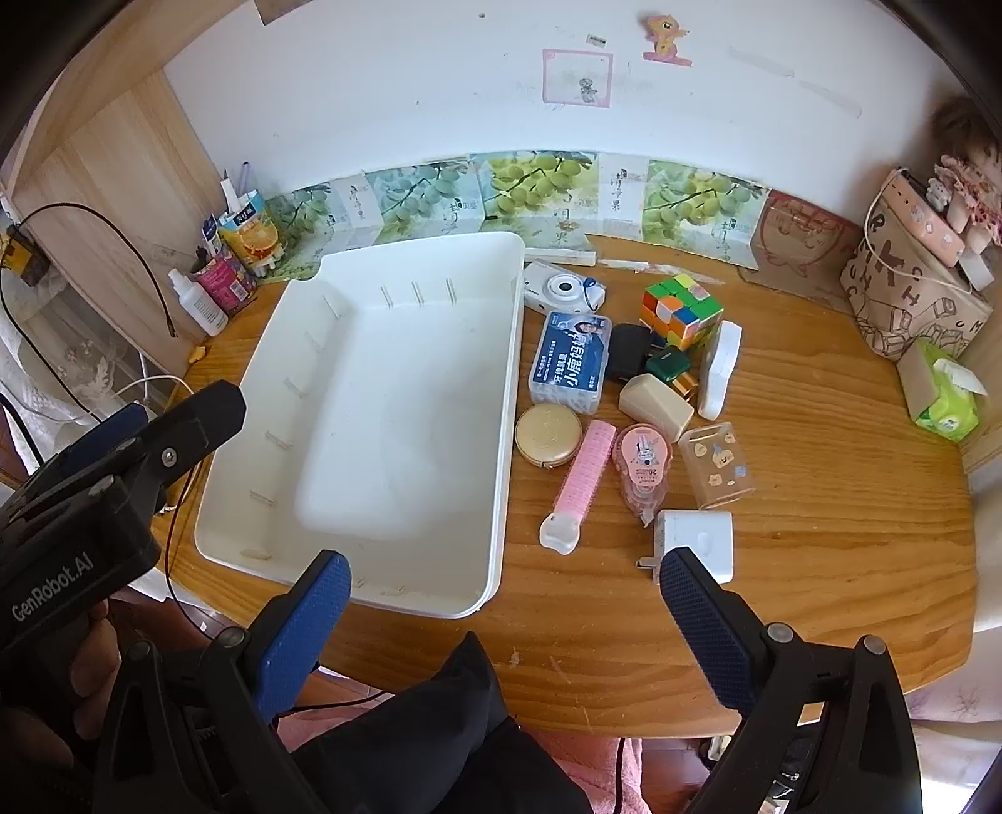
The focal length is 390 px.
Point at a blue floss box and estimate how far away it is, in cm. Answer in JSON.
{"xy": [570, 364], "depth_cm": 30.8}
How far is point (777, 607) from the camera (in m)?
0.24
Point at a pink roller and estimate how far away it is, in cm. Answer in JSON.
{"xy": [579, 479], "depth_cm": 27.6}
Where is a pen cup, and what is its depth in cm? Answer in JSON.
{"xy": [228, 276], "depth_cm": 42.1}
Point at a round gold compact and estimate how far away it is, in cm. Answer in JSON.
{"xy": [547, 434], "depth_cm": 30.6}
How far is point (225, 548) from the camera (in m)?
0.25
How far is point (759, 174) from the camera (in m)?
0.30
